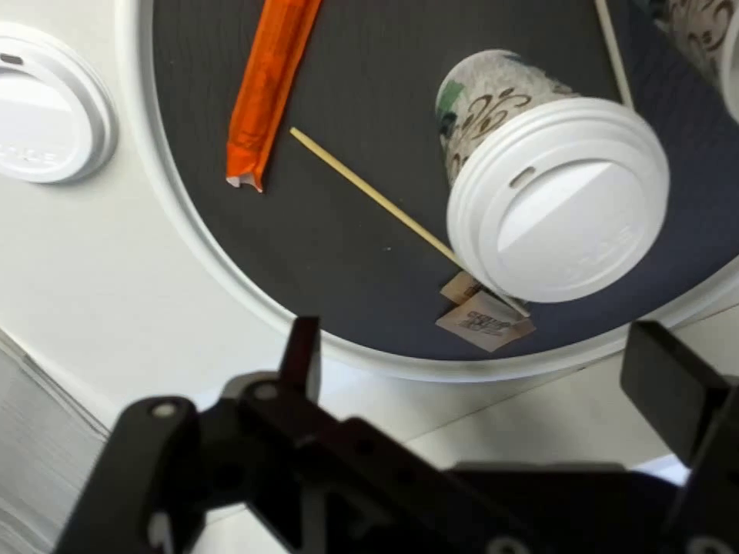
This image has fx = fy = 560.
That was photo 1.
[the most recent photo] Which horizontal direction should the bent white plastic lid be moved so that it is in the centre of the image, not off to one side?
Left.

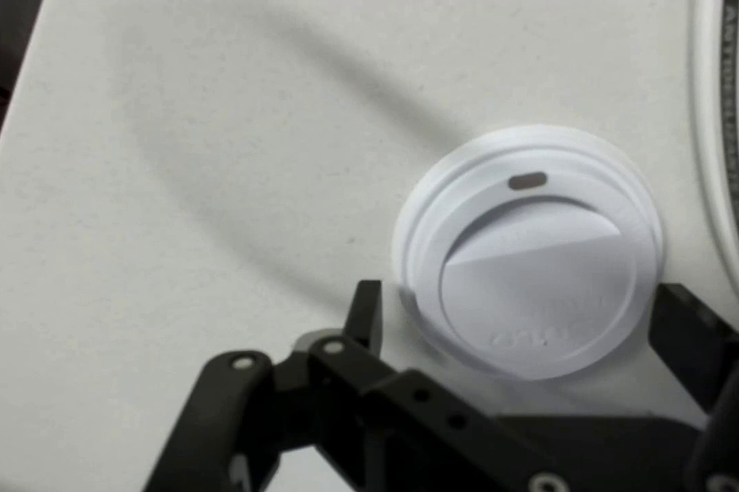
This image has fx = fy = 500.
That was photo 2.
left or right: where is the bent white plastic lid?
Right.

